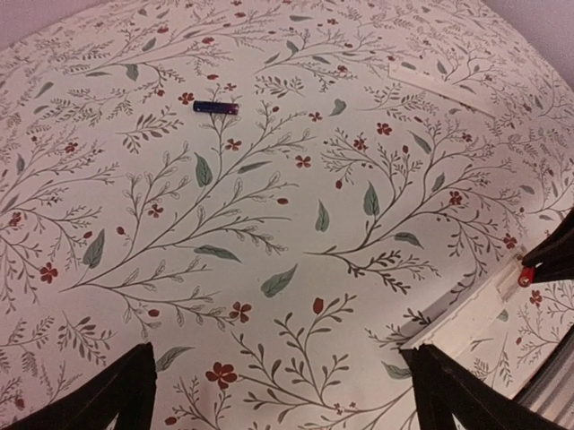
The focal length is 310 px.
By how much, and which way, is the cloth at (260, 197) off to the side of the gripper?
left: 0.8 inches

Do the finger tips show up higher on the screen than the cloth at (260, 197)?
no

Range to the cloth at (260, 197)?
9.4 inches

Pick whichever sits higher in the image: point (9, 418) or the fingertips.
the fingertips

